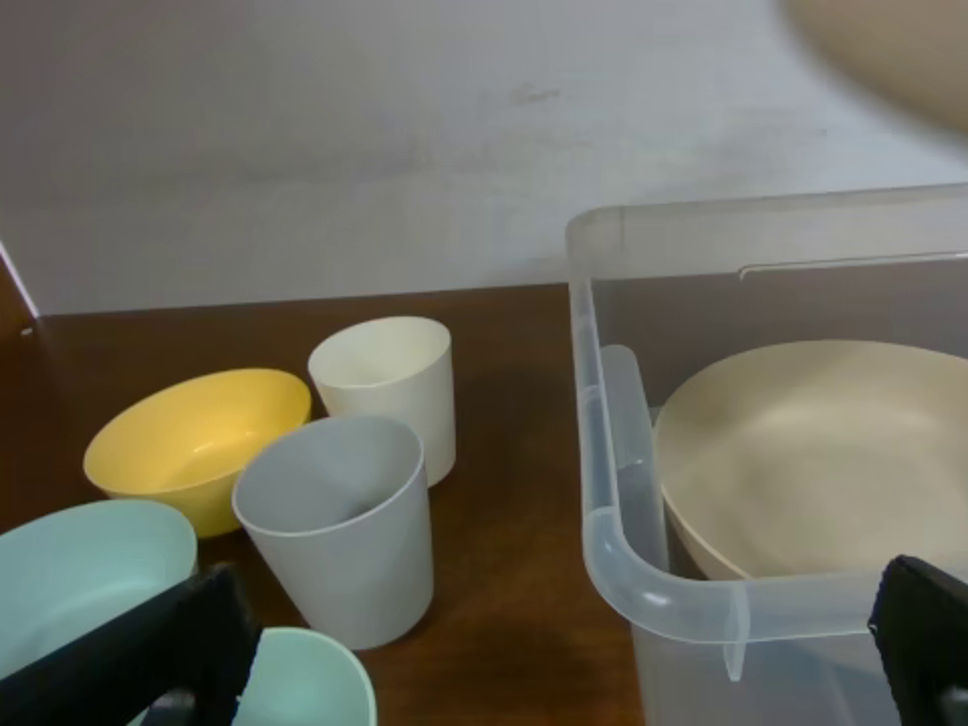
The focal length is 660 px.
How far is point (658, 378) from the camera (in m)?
0.42
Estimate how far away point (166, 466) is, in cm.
39.4
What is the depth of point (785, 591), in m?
0.15
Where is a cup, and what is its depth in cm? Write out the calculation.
Location: (329, 495)
Edges: (297, 432), (420, 616)
Size in pixels = √((420 − 297)² + (616 − 432)²) = 221 px
Real size ≈ 9.9 cm
Distance = focal length × real size / size in pixels = 660 × 9.9 / 221 = 29.6 cm
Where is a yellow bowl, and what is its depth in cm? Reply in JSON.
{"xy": [172, 452], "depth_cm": 40.0}
